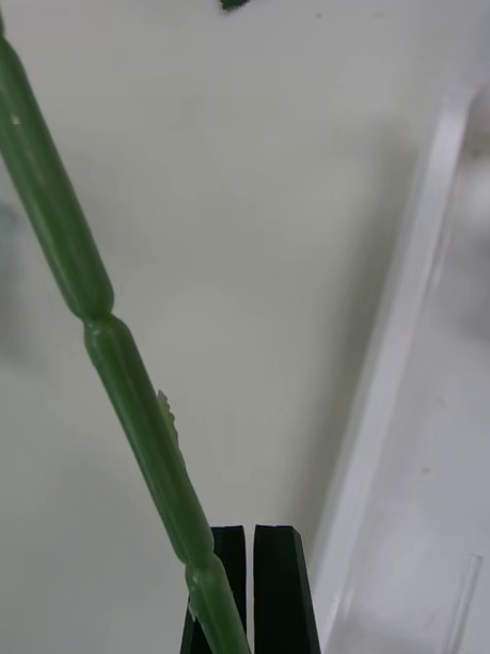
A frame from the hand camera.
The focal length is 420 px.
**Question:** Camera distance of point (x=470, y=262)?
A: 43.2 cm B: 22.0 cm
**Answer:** B

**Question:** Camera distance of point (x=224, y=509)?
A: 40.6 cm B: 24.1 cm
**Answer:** B

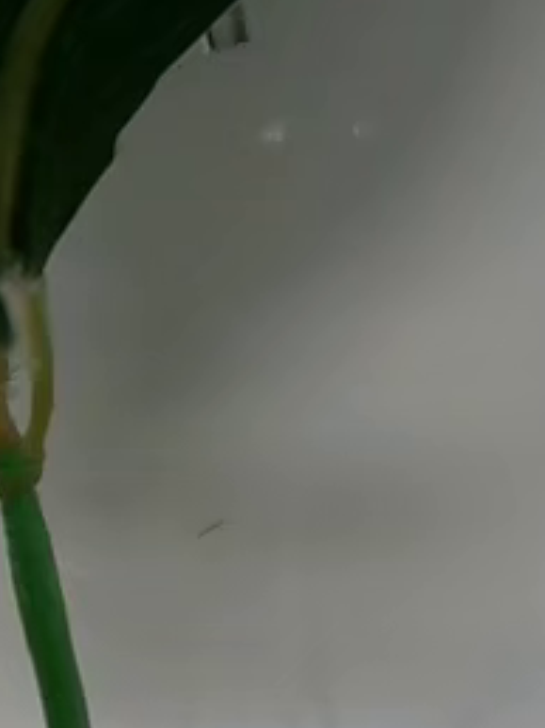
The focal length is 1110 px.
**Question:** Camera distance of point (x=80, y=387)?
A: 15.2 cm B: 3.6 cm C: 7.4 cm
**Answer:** A

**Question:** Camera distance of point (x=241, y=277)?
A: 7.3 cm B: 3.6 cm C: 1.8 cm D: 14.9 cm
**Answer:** D

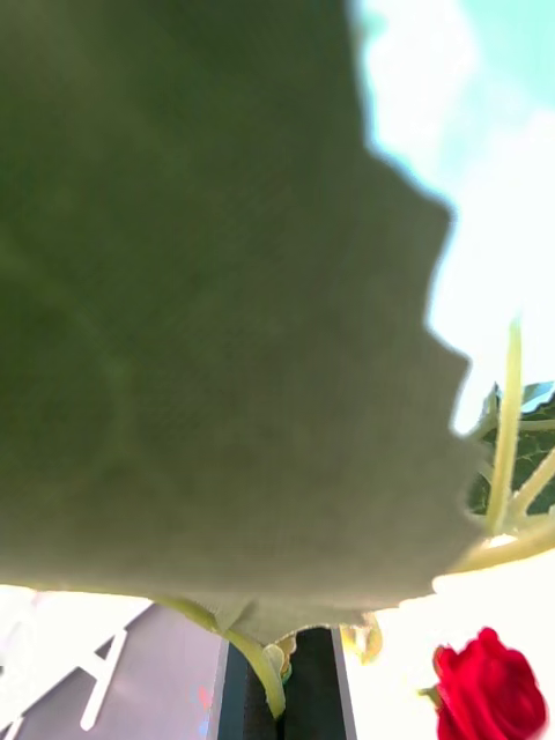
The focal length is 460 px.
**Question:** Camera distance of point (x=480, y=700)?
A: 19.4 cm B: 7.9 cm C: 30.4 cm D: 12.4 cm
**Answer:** C

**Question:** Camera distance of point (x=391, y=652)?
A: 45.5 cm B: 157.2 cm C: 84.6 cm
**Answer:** A

